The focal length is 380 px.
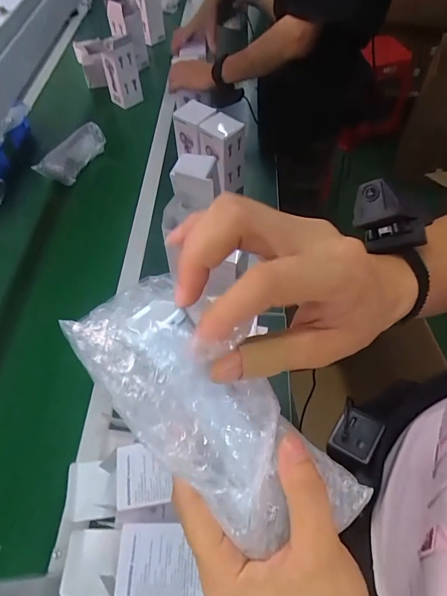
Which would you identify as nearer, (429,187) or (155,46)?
(155,46)

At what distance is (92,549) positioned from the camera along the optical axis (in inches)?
18.34

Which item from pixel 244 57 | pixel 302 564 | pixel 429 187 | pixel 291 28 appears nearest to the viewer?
pixel 302 564

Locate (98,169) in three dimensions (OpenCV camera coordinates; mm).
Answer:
(-341, -349, 1037)

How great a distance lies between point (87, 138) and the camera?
3.151ft

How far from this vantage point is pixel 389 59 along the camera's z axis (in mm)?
1631

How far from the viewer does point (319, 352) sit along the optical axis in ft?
0.618

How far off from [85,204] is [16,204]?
7.06 inches

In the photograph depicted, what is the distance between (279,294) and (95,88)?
1.213 metres

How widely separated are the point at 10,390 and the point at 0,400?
0.032 meters

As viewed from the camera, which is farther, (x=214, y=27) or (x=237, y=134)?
(x=214, y=27)

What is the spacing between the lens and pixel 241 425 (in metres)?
0.189

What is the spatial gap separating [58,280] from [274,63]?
789mm

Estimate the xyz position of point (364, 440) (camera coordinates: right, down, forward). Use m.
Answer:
(0.151, 0.152, 0.409)

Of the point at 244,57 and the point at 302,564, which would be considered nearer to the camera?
the point at 302,564

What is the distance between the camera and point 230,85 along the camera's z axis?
0.818m

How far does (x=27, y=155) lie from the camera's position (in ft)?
3.352

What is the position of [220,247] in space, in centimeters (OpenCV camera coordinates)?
(-0.1, -2.2, 16.3)

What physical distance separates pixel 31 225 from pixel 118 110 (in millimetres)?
427

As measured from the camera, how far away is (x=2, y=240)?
944 millimetres

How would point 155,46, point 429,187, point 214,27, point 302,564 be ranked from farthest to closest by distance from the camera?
1. point 429,187
2. point 155,46
3. point 214,27
4. point 302,564

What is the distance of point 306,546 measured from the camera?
0.185m

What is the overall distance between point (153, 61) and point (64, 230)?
25.36 inches
